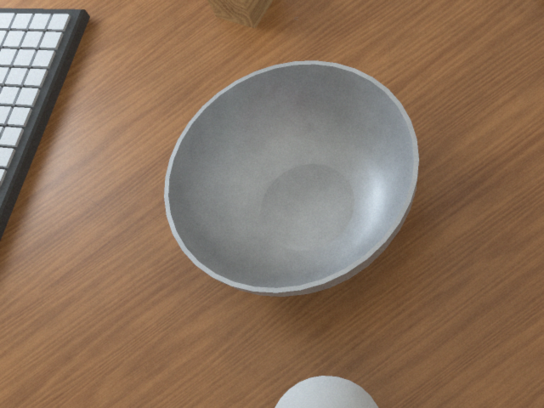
What distance is the bowl seen at (292, 178) from the camera at in cm? Number only.
59
Quick one: depth of point (77, 7) in cm? Number only.
73
What's the distance from my viewpoint to point (81, 25) in cm? Number only.
71
What is the true 3D distance from point (213, 99) to the bowl seen at (292, 178) in cm? Number only.
8
Which object, point (517, 270) or point (50, 53), has more distance to the camera?
point (50, 53)
Is the gap between the camera and point (213, 99) smaller than 80 cm? Answer yes or no.
yes
